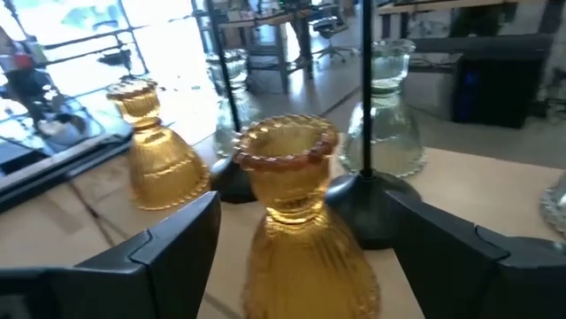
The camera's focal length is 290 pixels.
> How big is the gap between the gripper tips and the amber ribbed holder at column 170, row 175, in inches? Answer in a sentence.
Measured from the fingertips, the amber ribbed holder at column 170, row 175 is 6.0 in away.
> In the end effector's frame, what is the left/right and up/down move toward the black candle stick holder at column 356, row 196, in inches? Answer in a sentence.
In the end effector's frame, pointing the fingers straight at the black candle stick holder at column 356, row 196 calls for a shift of 1.4 in right and 1.0 in down.
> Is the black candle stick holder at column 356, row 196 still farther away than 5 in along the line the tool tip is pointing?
No
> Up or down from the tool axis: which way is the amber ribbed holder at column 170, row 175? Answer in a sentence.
To aim directly at the amber ribbed holder at column 170, row 175, the end effector must shift, in its own frame, down.
